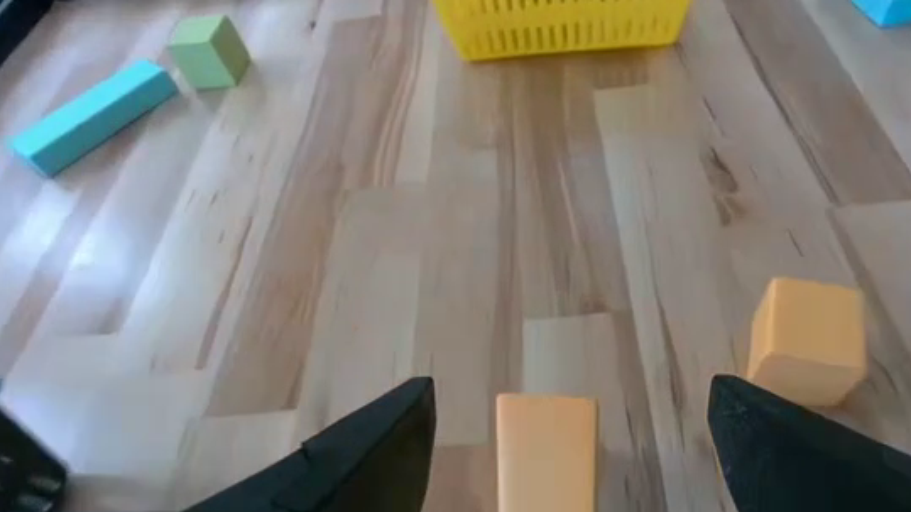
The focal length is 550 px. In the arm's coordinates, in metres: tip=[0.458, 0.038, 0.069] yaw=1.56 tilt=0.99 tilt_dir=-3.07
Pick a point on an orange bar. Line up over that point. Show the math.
Orange bar: pixel (545, 484)
Where the gripper would land: (592, 490)
Offset right in the picture ≈ -0.013 m
Offset up in the picture ≈ 0.002 m
Picture right, in the arm's axes = (cos(yaw), sin(yaw)) = (cos(1.56), sin(1.56)) = (0.011, 1.000)
Picture up, in the arm's axes = (-sin(yaw), cos(yaw)) = (-1.000, 0.011)
Move = offset right × picture right + offset up × picture up = -0.013 × (0.011, 1.000) + 0.002 × (-1.000, 0.011) = (-0.002, -0.013) m
New position = tip + move = (0.458, 0.038) + (-0.002, -0.013) = (0.456, 0.025) m
Distance to move = √((-0.002)² + (-0.013)²) = 0.013 m
Lined up before the move (within 0.02 m)? 0.013 < 0.02, so yes
